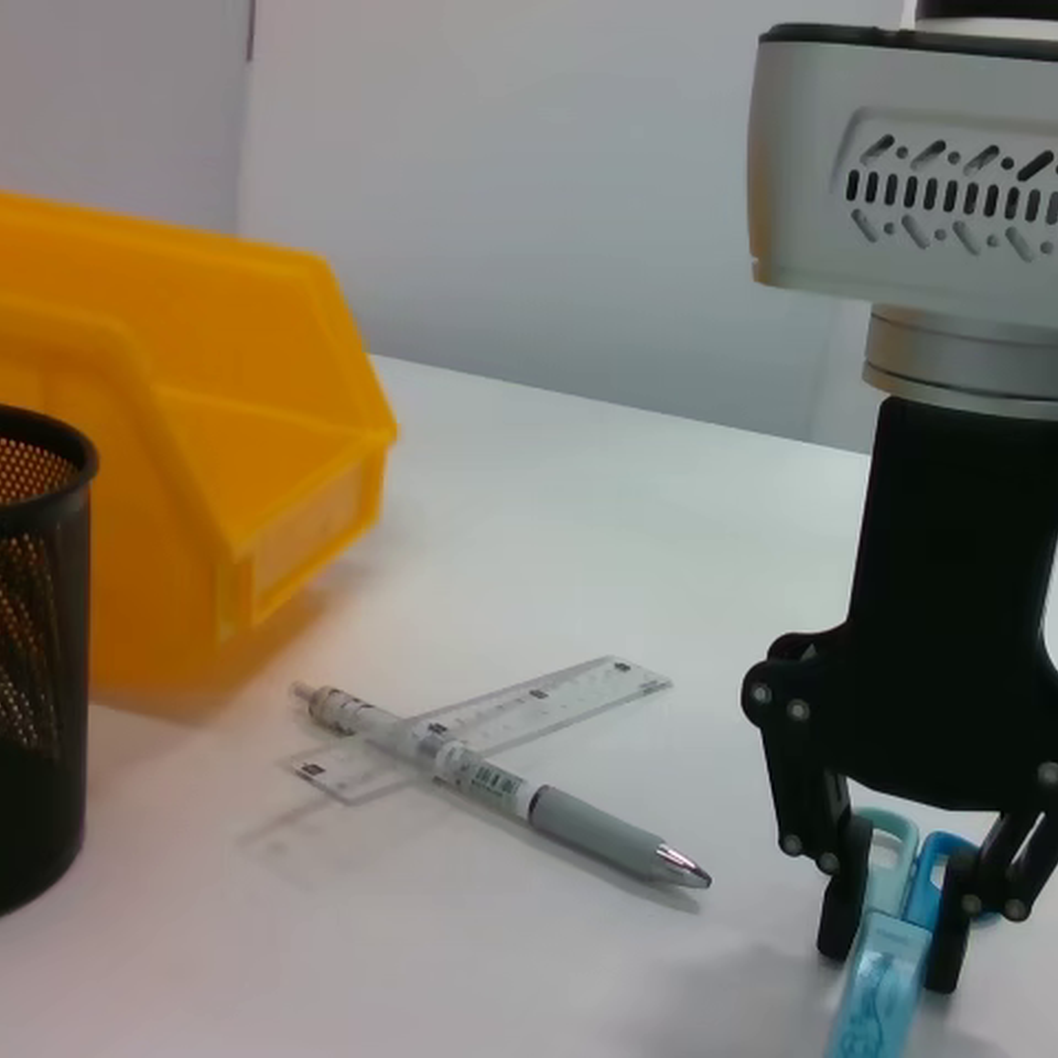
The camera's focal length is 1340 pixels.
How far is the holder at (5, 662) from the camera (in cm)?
32.8
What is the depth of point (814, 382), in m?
0.930
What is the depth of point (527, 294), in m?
0.900
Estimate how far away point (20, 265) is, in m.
0.507
